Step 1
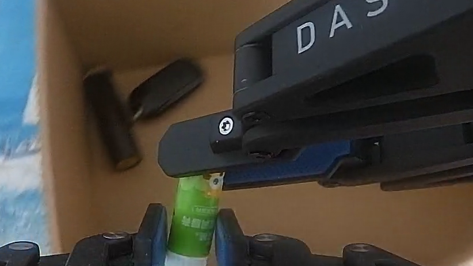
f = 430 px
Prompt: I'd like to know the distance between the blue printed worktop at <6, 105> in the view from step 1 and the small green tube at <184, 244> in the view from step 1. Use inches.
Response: about 9.8 in

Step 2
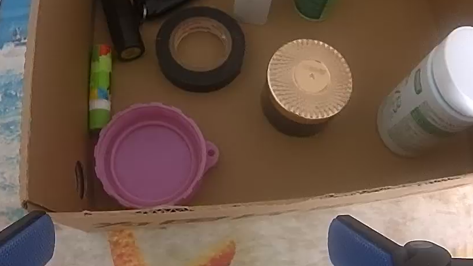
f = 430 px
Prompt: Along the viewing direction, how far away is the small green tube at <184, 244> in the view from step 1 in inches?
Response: about 5.0 in

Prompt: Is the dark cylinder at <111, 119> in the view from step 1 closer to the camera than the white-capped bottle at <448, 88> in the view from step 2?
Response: nope

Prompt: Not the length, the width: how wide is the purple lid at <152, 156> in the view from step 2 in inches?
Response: about 2.8 in

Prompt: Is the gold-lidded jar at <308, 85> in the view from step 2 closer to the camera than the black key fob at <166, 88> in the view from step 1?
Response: yep

